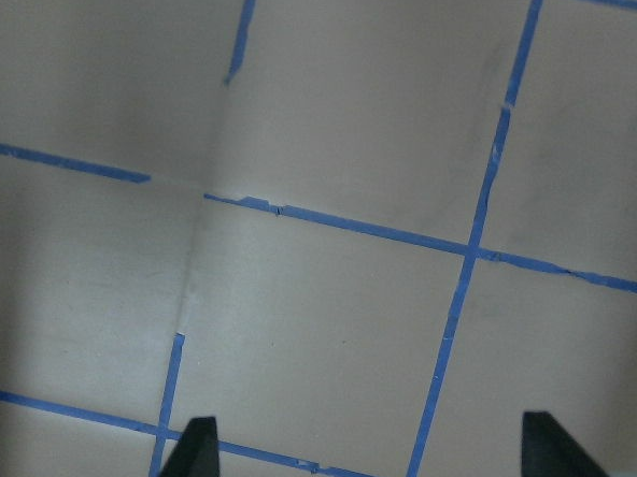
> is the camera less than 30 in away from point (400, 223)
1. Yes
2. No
1
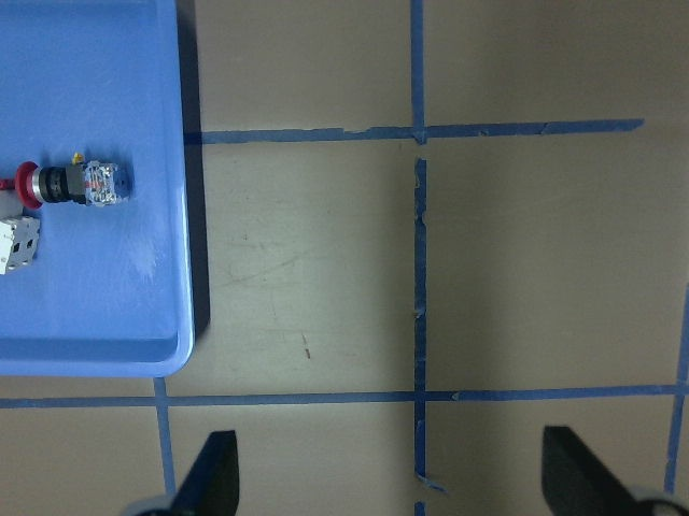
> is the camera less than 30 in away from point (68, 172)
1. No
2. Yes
2
